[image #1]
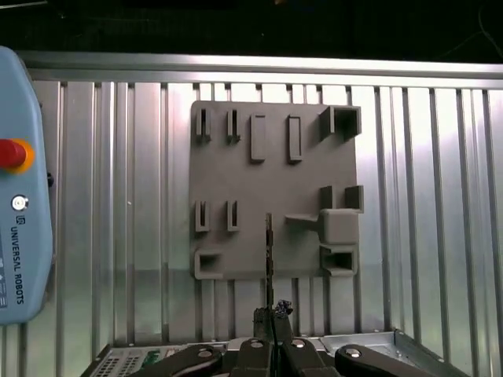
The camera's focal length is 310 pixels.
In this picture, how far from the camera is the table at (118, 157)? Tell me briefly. 37.4 cm or so.
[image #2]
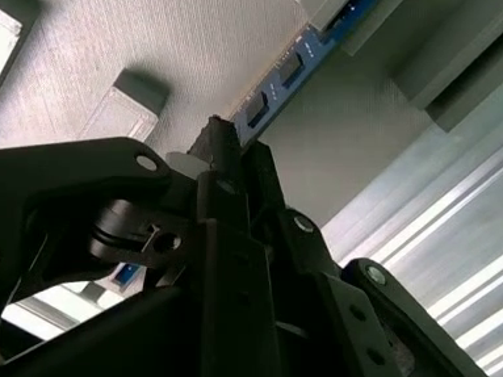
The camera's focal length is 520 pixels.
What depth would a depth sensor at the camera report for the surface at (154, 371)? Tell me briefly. Roughly 7.2 cm.
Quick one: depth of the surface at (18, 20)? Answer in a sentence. It's about 14.2 cm away.
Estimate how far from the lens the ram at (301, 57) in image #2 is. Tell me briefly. 14.6 cm.
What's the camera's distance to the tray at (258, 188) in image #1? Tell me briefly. Roughly 38.2 cm.
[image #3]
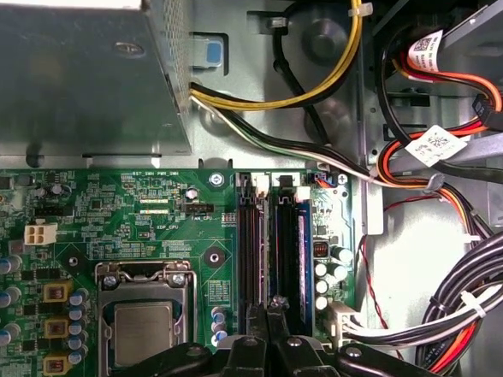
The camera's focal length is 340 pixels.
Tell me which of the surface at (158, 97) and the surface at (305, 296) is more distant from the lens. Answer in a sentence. The surface at (305, 296) is further.
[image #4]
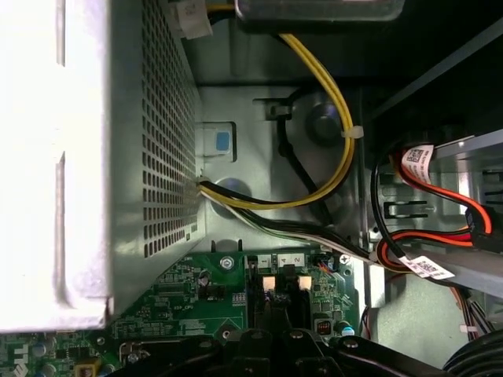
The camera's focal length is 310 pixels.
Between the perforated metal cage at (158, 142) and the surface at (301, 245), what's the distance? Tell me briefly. Just about 13.5 cm.
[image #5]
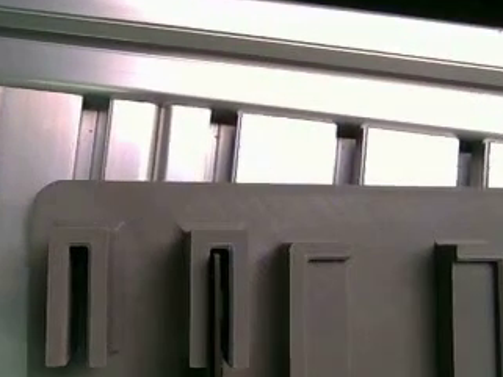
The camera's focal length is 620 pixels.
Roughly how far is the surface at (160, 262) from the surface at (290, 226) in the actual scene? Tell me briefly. Estimated: 4.0 cm.
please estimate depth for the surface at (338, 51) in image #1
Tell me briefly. Depth: 127.4 cm.
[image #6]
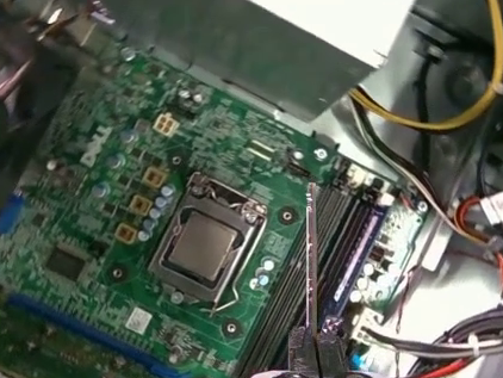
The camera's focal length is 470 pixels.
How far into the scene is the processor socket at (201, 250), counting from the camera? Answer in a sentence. Its depth is about 28.4 cm.
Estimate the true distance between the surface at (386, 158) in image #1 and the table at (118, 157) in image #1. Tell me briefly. Roughly 33.9 cm in a straight line.
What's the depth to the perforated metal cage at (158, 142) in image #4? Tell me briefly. 8.6 cm, roughly.
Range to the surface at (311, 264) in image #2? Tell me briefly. Maybe 11.5 cm.
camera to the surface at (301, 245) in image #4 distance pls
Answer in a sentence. I'd estimate 19.8 cm.
